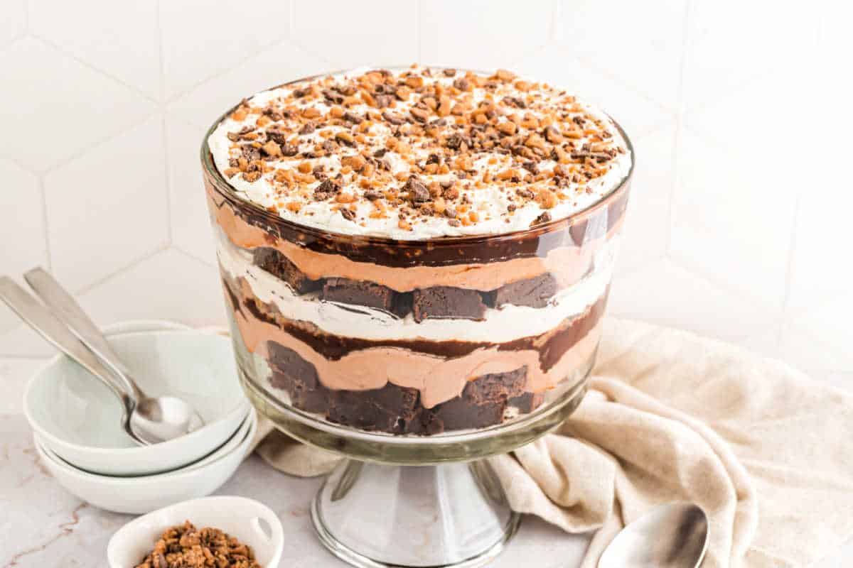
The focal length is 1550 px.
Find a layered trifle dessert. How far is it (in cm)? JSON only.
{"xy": [417, 243], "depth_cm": 64.5}
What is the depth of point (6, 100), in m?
0.91
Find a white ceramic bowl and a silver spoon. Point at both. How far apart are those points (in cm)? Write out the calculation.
White ceramic bowl: at (157, 373), depth ≈ 88.0 cm
Silver spoon: at (146, 407), depth ≈ 83.7 cm
Offset in the image plane ≈ 1.6 cm
Depth offset = 88.0 − 83.7 = 4.3 cm
Straight-line distance = √(offset in the image plane² + depth offset²) = √(1.6² + 4.3²) = 4.6 cm
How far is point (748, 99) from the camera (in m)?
0.92
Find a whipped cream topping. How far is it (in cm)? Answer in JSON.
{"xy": [419, 152], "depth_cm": 73.3}
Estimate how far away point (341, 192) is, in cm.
68.5
